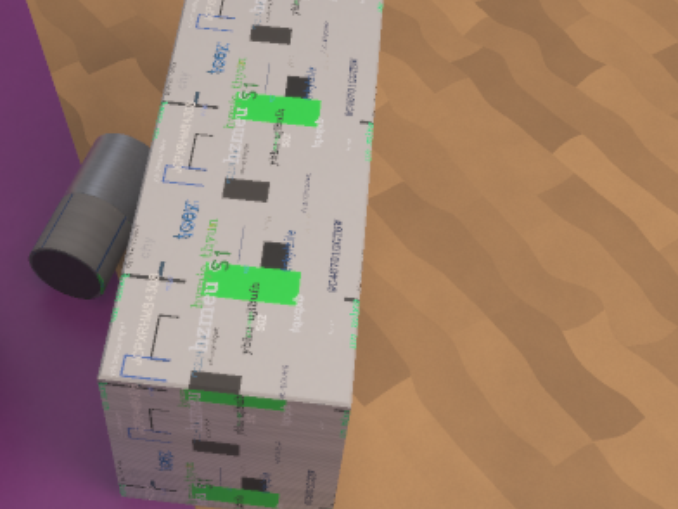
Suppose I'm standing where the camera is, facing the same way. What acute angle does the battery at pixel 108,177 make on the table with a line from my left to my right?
73 deg
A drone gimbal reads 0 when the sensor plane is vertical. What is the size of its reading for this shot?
55 deg
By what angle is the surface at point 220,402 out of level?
90 deg
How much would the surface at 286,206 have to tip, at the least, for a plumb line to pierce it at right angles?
0 deg
